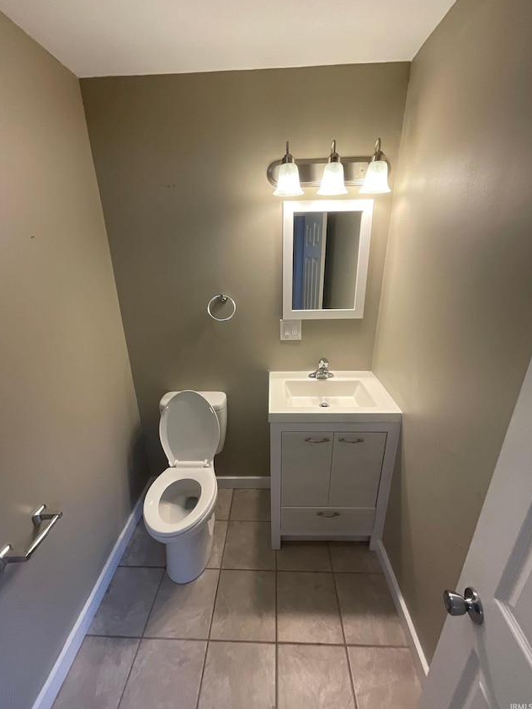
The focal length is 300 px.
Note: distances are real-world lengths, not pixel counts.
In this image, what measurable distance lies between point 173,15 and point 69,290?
41.2 inches

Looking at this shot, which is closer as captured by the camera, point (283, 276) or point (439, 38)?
point (439, 38)

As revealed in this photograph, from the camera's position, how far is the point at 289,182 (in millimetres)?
1343

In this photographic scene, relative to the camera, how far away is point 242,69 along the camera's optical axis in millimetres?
1326

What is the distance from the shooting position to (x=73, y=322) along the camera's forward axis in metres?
1.31

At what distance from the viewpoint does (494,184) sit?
779mm

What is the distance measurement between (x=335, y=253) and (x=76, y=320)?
1275 mm

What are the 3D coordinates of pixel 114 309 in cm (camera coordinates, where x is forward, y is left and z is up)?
(165, 83, 24)

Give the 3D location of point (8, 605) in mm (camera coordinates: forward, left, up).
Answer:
(970, 823, -802)

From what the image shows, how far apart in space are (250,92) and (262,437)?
1841 millimetres

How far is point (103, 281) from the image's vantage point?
5.06ft

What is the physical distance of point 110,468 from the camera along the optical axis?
5.29 ft

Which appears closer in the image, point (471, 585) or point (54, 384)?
point (471, 585)

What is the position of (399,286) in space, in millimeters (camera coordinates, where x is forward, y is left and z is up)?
(1415, -620, 314)

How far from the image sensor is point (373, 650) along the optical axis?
50.0 inches

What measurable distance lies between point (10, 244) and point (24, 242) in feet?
0.21

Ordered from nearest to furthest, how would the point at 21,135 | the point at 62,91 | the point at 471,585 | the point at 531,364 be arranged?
the point at 531,364, the point at 471,585, the point at 21,135, the point at 62,91

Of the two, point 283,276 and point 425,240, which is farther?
point 283,276

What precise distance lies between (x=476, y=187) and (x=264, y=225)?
929mm

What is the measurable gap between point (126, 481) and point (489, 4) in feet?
7.91

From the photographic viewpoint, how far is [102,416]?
1537 mm

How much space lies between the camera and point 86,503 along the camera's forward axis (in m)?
1.39

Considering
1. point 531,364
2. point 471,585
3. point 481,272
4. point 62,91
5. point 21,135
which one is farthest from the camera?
point 62,91
